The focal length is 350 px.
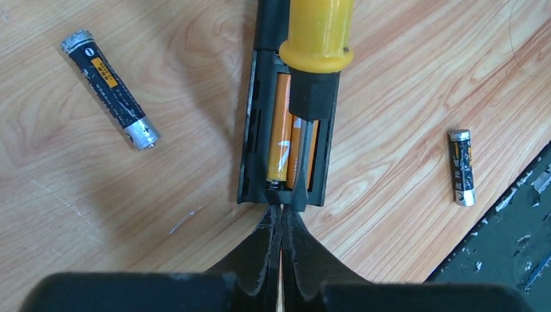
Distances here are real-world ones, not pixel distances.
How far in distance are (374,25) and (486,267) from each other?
16.1 cm

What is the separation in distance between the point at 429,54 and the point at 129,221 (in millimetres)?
164

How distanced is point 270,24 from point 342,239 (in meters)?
0.103

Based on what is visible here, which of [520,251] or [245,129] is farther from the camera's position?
[520,251]

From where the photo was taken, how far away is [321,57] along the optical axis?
0.269ft

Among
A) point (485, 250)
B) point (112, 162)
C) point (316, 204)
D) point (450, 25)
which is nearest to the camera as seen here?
point (112, 162)

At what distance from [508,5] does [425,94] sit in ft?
0.268

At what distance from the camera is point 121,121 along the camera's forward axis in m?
0.119

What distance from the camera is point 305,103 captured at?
8.9 cm

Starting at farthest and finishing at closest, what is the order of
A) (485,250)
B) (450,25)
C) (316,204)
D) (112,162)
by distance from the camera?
(485,250) > (450,25) > (316,204) > (112,162)

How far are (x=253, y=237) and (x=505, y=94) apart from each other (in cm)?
18.7

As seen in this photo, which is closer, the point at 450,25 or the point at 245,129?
the point at 245,129

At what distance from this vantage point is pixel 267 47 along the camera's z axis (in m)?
0.139

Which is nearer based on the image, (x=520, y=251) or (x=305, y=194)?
(x=305, y=194)

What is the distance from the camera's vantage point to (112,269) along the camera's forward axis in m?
0.129

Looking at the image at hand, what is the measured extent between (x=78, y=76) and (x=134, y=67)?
1.9cm

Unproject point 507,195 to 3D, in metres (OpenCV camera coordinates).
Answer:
(0.146, 0.025, 0.211)

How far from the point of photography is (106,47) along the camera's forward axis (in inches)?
4.88

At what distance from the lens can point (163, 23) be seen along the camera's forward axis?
13.0cm

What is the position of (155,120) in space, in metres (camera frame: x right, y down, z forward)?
(-0.045, -0.013, 0.131)

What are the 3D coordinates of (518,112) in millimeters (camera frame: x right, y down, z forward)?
(151, -27, 210)

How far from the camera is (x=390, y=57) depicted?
6.70 inches

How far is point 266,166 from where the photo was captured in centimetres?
14.1
